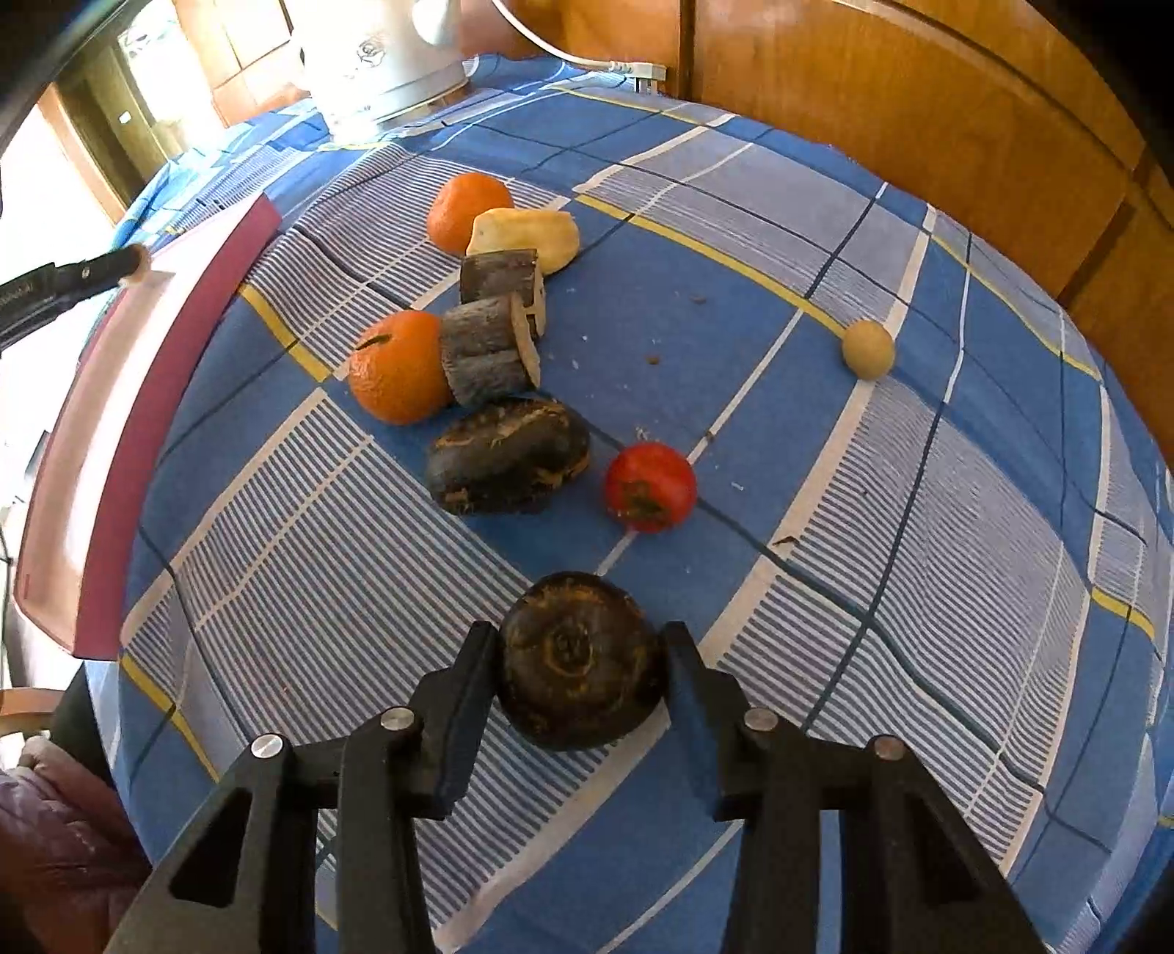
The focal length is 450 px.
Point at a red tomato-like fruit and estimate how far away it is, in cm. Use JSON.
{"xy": [650, 486], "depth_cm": 11.7}
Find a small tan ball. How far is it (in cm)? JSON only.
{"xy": [868, 349], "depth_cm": 14.1}
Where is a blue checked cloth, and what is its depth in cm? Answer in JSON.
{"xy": [918, 514], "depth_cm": 13.0}
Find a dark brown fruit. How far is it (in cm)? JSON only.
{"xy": [508, 456], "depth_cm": 10.6}
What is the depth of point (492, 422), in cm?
11.4
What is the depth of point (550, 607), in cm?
10.7
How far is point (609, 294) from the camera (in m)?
0.170
